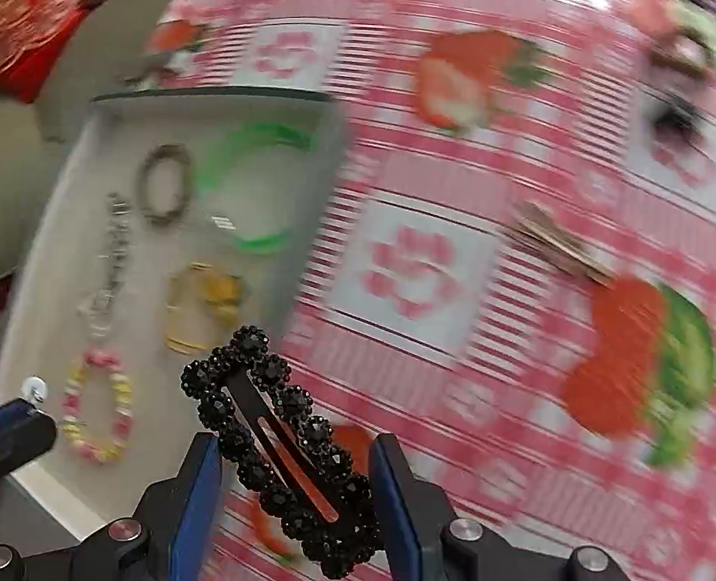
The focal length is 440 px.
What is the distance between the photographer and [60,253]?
280 millimetres

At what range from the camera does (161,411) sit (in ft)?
0.756

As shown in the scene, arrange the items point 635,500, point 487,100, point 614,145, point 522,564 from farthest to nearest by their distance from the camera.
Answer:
point 487,100 > point 614,145 > point 635,500 > point 522,564

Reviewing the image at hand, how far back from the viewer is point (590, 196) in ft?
0.657

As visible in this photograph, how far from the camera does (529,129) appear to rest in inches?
8.45

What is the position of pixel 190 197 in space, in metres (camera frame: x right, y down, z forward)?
(-0.101, -0.060, 0.256)

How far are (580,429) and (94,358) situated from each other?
284 millimetres

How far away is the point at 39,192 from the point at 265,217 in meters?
0.463

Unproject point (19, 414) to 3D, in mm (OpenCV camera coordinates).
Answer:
(-150, 53, 149)

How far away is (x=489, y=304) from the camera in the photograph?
7.99 inches

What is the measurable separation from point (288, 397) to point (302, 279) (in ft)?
0.374

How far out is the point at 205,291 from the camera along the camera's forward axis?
0.764 ft

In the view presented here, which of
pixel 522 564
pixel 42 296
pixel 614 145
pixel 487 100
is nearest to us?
pixel 522 564

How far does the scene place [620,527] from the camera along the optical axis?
6.37 inches

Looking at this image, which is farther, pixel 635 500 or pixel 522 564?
pixel 635 500

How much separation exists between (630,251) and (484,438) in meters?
0.117

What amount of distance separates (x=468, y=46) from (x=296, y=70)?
0.111 metres

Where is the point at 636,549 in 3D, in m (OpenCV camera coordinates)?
(0.142, 0.118, 0.156)

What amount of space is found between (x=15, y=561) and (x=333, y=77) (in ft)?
0.914

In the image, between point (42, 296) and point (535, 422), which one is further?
point (42, 296)

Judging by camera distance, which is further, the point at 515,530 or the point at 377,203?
the point at 377,203

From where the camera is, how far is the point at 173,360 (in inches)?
9.26

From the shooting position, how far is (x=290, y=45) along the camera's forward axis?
0.890 ft
